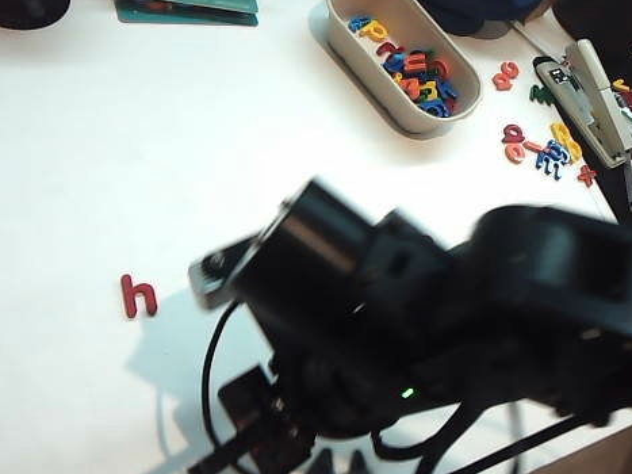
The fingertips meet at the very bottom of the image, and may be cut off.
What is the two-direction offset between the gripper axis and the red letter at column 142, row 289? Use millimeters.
You'd move 180 mm left and 177 mm down.
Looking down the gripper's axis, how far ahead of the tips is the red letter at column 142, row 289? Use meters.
That'd be 0.303 m.
